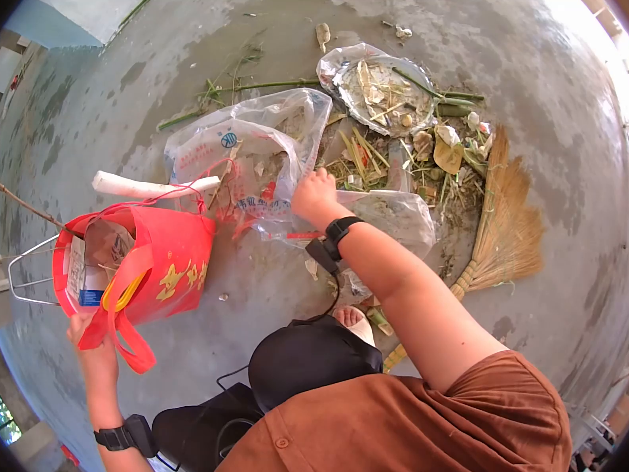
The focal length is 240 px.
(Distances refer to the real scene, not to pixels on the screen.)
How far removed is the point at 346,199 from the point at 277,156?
9.56 inches

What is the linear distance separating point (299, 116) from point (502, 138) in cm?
64.3

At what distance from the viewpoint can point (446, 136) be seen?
58.1 centimetres

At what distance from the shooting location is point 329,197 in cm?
47.3

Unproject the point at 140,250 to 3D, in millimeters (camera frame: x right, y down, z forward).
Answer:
(-210, 18, 240)

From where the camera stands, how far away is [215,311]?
2.204 feet

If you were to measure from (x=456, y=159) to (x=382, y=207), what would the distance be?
27.6 centimetres

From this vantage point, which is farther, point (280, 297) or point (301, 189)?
point (280, 297)

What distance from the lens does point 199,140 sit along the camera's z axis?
57.5cm

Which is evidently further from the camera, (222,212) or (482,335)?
(222,212)

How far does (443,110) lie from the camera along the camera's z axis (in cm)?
59.4

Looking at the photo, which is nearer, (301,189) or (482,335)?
(482,335)

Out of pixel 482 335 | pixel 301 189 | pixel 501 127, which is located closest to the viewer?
pixel 482 335

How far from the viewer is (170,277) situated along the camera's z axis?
0.35 metres

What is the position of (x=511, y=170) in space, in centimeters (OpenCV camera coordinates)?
(64.0, -20.9, 57.6)

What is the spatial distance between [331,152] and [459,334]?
537 mm

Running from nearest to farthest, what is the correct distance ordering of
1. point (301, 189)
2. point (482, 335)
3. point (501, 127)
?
point (482, 335) < point (301, 189) < point (501, 127)

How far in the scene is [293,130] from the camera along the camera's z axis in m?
0.65

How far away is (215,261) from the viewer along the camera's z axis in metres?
0.67

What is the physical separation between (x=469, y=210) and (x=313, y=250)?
0.54m

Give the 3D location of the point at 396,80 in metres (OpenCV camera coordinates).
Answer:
(0.242, -0.454, 0.578)

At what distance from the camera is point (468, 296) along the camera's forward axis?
24.06 inches

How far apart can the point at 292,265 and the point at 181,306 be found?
31.7 centimetres
